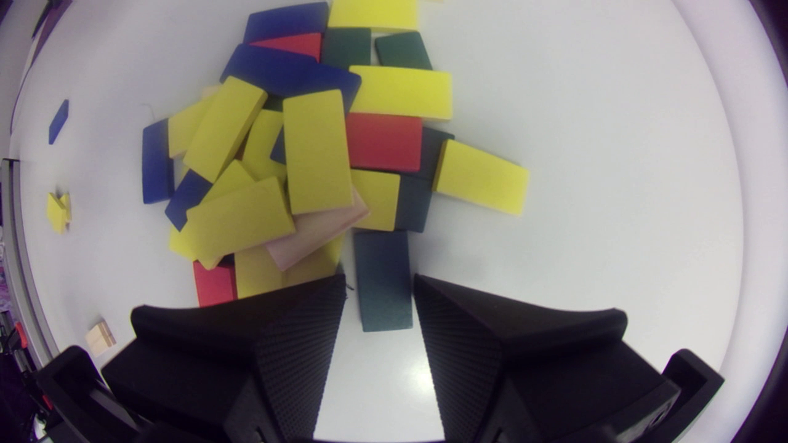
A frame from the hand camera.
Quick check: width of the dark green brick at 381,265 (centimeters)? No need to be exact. About 2 cm.
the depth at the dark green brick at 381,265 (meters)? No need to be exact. About 0.11 m.
